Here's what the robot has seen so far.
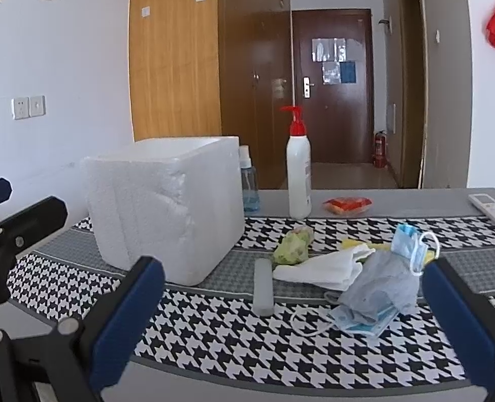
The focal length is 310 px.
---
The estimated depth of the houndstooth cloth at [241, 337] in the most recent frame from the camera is 11.5in.
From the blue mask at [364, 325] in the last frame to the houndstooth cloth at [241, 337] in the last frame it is 4.8in.
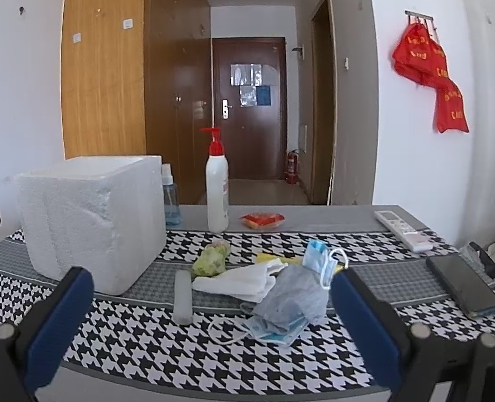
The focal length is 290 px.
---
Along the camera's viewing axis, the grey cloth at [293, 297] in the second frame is 11.5in out.
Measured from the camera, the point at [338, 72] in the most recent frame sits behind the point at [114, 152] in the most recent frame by 15.6in.
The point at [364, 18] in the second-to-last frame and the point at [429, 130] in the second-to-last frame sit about 90.6in from each other.
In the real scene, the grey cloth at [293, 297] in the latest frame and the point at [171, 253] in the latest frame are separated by 9.9in, point to point.
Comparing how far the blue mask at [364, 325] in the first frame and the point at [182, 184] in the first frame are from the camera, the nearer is the blue mask at [364, 325] in the first frame.
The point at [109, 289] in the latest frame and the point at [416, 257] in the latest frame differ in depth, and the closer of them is the point at [109, 289] in the latest frame.
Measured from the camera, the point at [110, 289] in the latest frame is 13.1in away.
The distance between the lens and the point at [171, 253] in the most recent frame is 18.5in.
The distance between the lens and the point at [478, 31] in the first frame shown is 38.5in.
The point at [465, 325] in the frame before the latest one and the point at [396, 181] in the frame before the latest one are 130.6in apart.
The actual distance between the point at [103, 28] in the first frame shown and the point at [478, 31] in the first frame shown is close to 75.3in.
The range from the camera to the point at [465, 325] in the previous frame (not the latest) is 2.7in.
